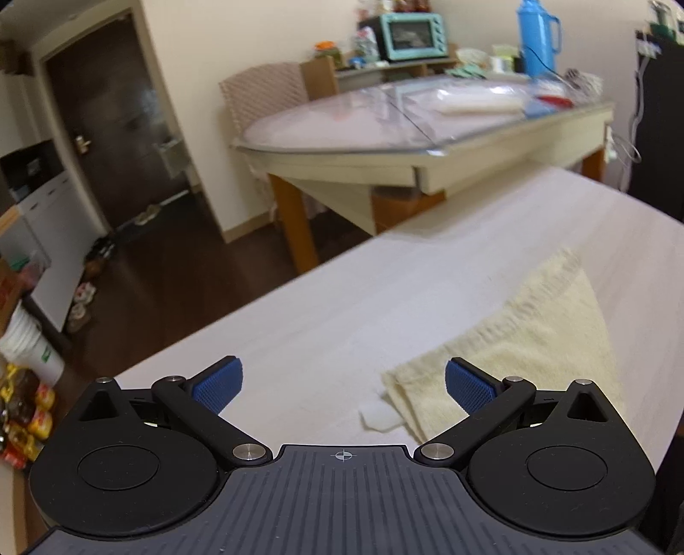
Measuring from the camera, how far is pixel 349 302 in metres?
0.319

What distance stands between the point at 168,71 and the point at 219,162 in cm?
62.9

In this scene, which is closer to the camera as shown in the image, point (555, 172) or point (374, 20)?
point (555, 172)

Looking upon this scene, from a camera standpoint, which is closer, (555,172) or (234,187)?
(555,172)

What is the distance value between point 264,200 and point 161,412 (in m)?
1.844

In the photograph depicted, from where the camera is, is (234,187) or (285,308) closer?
(285,308)

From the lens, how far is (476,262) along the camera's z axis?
0.323 metres

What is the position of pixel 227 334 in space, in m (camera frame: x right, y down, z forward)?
(-0.121, 0.059, 0.319)

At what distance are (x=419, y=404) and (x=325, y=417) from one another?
2.80 inches

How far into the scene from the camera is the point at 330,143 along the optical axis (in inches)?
17.83

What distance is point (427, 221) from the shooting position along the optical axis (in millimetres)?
406

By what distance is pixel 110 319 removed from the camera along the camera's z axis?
1.575 metres

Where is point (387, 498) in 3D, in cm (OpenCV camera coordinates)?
(0.8, 3.8, 4.5)

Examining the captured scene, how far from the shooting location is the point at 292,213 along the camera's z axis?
103.1 centimetres

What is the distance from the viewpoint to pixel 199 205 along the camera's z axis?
260.0cm

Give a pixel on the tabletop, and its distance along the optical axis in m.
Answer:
[342,299], 0.327 m

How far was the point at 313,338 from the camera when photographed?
0.292 metres

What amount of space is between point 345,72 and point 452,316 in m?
1.682
